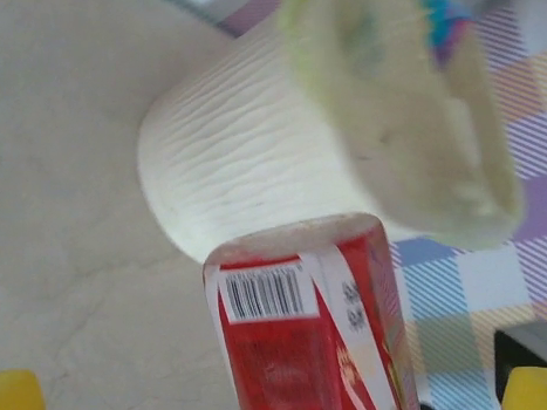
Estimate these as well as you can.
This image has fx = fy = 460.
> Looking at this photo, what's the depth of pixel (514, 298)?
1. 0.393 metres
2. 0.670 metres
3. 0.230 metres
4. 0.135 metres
2
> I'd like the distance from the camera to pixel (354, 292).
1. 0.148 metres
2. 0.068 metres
1
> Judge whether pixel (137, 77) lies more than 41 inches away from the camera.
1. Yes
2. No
2
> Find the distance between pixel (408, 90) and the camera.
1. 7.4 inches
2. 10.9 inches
2
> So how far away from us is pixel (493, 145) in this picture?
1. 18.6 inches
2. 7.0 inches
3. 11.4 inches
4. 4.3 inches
1
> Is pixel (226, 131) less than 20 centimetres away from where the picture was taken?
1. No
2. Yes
1
